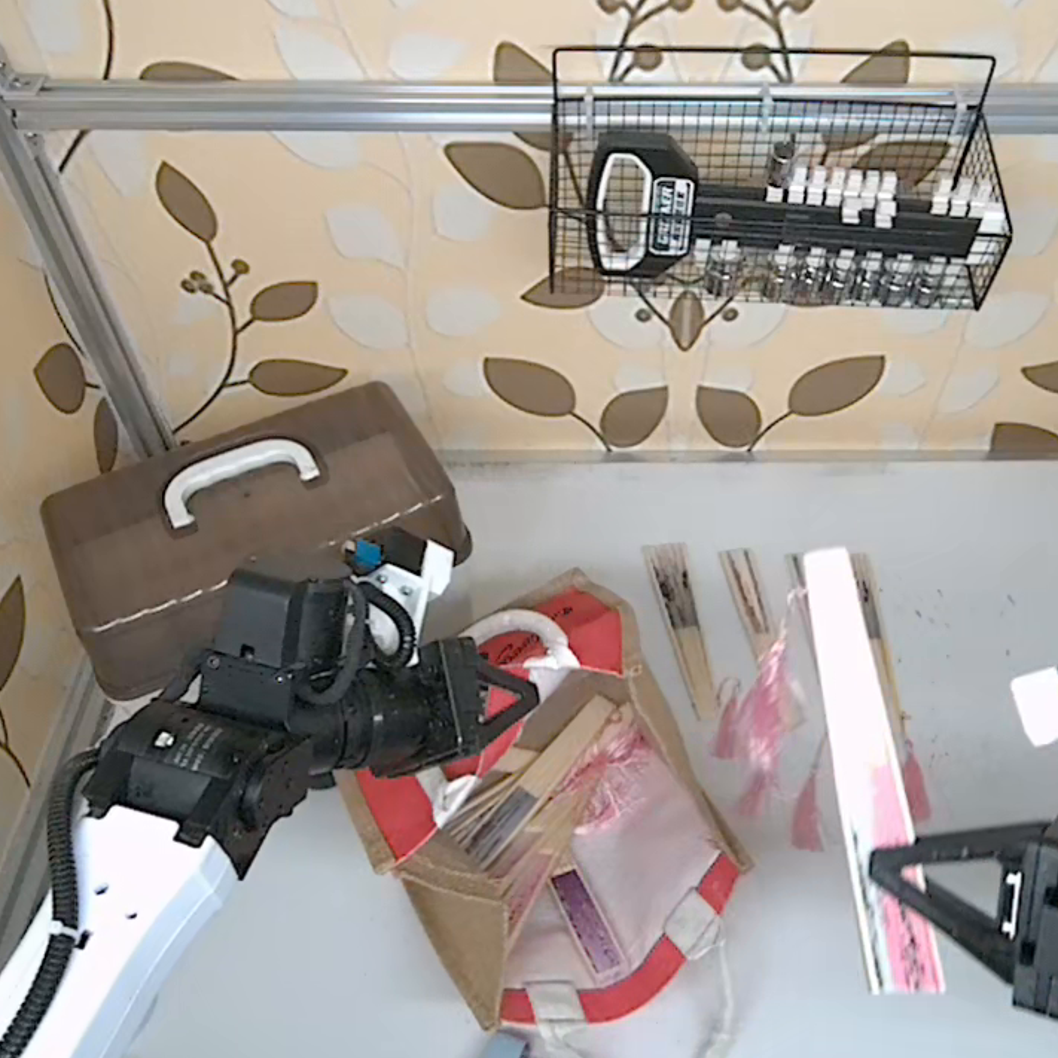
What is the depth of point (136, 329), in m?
1.134
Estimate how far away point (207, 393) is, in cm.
120.3
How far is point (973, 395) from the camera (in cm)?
119.5
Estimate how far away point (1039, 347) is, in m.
1.141
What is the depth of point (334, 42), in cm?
90.7
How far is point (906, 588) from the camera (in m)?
1.112
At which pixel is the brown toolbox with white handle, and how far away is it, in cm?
(155, 545), 89.5 cm
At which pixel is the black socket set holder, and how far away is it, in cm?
(649, 213), 85.4 cm
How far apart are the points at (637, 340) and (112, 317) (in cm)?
53.7
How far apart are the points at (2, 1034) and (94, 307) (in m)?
0.838
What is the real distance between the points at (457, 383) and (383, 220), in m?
0.205
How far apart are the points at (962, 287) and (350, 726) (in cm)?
62.1
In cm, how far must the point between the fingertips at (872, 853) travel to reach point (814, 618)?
11.5
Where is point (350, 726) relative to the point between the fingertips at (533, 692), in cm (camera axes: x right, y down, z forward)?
-9.1, 0.5, -12.5
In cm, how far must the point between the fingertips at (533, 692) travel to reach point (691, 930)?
20.7
